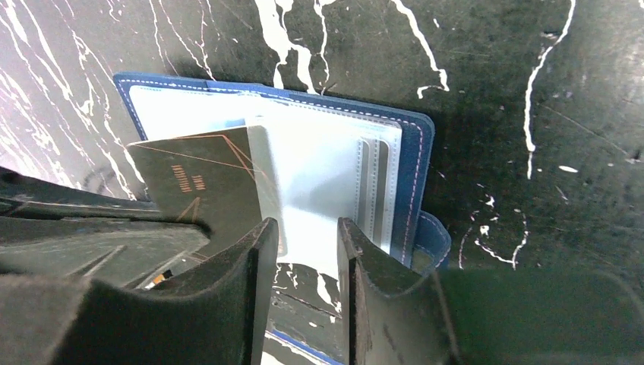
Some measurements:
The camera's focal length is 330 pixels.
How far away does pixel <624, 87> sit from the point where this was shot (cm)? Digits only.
8.1
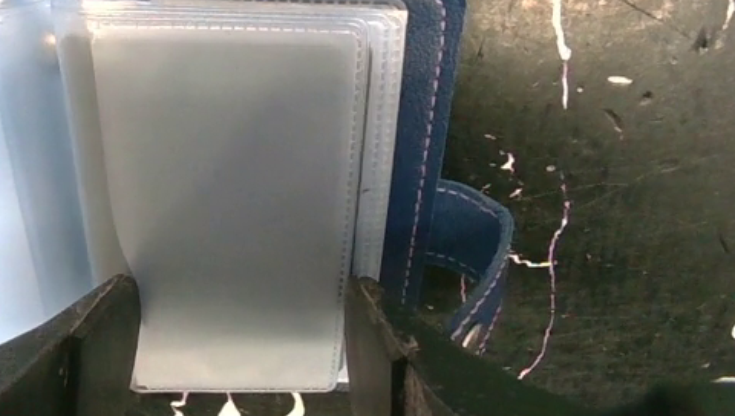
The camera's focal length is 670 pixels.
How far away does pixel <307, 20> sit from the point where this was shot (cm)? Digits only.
11.6
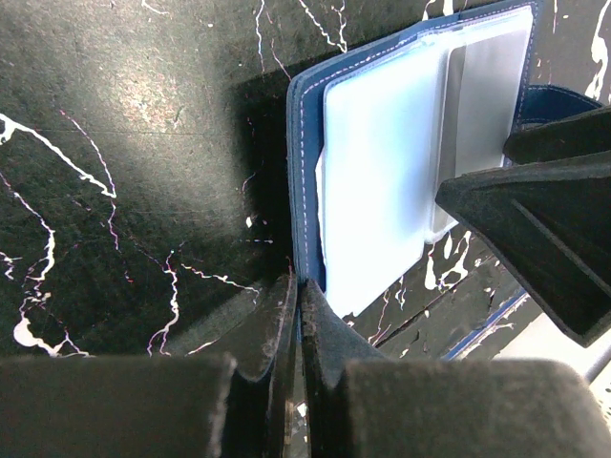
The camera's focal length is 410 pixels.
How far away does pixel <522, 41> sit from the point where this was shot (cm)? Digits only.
18.2
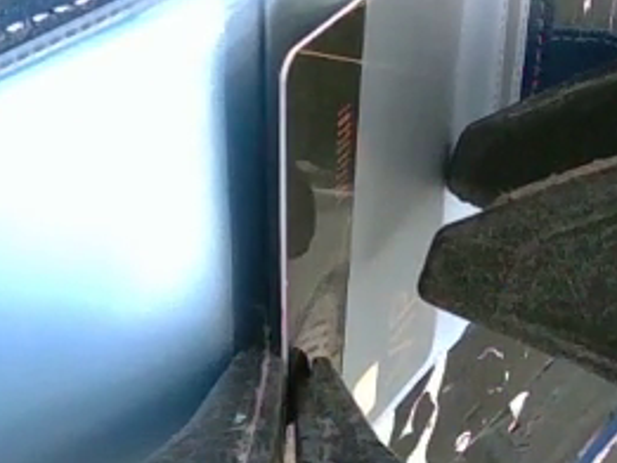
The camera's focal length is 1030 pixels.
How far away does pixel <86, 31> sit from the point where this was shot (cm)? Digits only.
10.4
